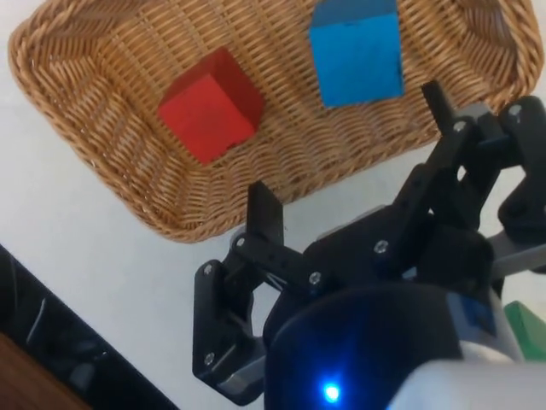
[request] 3.8 inches of clearance, enough for the red block near (211, 107)? Answer yes or no.
[reply] Yes.
[request] What is the depth value of the red block near (211, 107)? Answer in inches. Just the number.
[reply] 13.1
[request] Compare the depth of the blue block near (353, 33) and the basket; which is closer to the camera?
[reply] blue block
